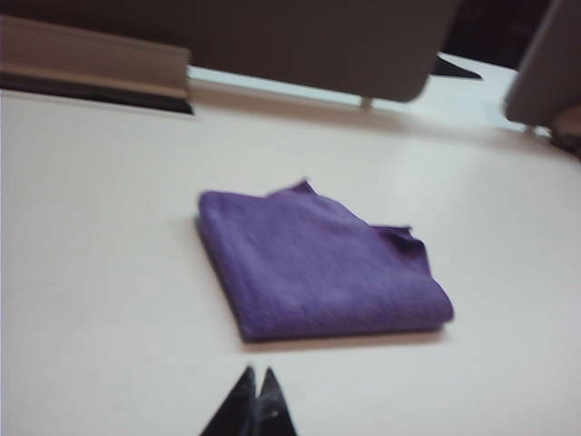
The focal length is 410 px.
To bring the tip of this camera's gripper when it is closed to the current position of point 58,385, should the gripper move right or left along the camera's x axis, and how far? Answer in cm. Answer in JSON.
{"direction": "left", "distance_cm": 11.6}

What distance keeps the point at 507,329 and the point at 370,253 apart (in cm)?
12.6

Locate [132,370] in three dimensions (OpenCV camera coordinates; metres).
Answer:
(-0.093, 0.085, 0.234)

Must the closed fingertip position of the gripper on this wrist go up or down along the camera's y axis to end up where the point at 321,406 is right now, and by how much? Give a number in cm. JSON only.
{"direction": "down", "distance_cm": 7.3}

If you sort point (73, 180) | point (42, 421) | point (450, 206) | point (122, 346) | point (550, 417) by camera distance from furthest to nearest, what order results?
1. point (450, 206)
2. point (73, 180)
3. point (550, 417)
4. point (122, 346)
5. point (42, 421)

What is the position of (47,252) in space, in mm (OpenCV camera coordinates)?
(-175, 23, 289)

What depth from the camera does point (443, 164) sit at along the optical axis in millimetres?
618

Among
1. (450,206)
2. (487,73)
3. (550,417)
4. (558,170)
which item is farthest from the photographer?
(487,73)

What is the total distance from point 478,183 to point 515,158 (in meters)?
0.190

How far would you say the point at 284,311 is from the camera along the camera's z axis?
0.274 m

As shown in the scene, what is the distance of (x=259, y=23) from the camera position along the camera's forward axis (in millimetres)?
597

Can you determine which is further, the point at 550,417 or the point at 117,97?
the point at 117,97

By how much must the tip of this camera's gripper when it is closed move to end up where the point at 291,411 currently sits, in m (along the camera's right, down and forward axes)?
(0.006, 0.072, 0.141)

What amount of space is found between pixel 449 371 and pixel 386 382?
0.053 m

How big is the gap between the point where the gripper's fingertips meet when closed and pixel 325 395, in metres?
0.172

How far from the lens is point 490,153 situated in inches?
28.34

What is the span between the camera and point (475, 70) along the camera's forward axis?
55.02 inches

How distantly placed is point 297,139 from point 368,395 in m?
0.376

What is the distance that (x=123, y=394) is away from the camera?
0.725ft

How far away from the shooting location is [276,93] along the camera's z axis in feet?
2.296

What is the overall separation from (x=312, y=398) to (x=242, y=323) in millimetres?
63

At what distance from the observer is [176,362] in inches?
9.59

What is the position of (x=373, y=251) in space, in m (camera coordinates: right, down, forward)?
(0.068, 0.029, 0.371)

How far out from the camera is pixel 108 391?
0.221m

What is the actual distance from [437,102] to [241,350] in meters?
0.818

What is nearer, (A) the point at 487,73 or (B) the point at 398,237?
(B) the point at 398,237

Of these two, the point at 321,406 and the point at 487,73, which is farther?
the point at 487,73
